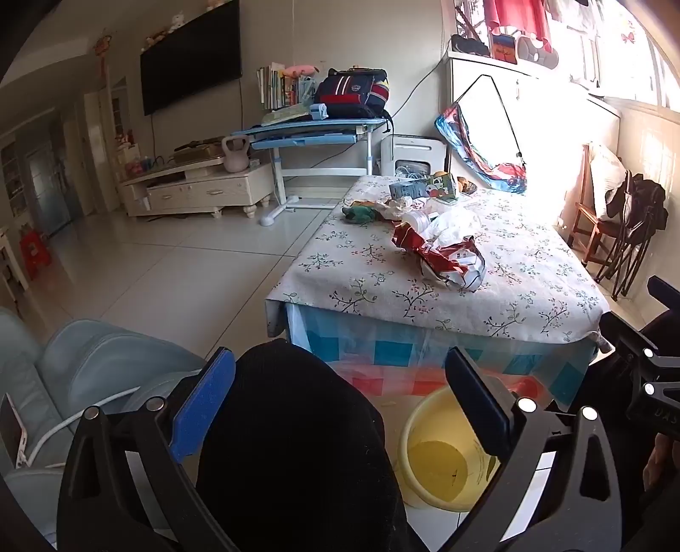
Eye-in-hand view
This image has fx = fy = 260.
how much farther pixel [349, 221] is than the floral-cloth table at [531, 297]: 193 mm
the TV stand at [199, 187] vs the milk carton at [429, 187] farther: The TV stand
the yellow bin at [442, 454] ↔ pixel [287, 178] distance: 1748 mm
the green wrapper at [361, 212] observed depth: 444 mm
